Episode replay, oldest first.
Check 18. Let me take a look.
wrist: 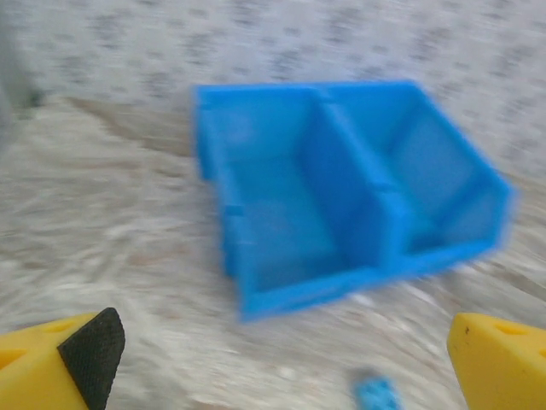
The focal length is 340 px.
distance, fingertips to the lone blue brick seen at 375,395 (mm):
261
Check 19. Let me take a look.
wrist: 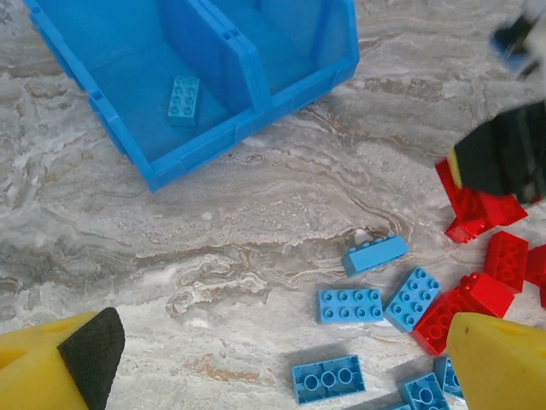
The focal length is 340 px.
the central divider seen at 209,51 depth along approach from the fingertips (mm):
355
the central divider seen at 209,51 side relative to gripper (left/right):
left
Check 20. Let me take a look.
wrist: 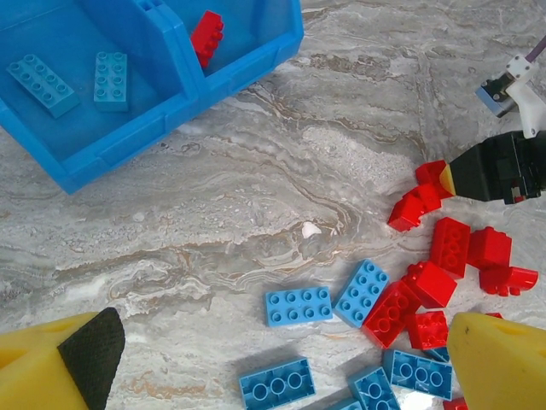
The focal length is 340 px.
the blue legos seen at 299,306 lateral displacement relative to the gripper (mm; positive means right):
+17
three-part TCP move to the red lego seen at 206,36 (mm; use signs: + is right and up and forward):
(-87, +82, +363)
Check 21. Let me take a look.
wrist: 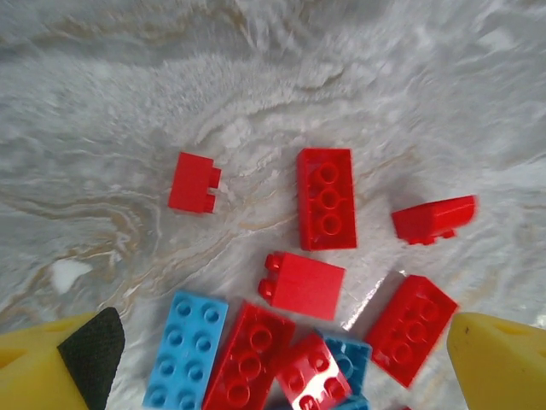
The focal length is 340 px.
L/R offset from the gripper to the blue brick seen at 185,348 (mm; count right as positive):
-53
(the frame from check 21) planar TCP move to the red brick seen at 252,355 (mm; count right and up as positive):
(-16, -88)
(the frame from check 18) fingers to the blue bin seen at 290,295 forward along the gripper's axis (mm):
166
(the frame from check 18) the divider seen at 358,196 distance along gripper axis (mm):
245
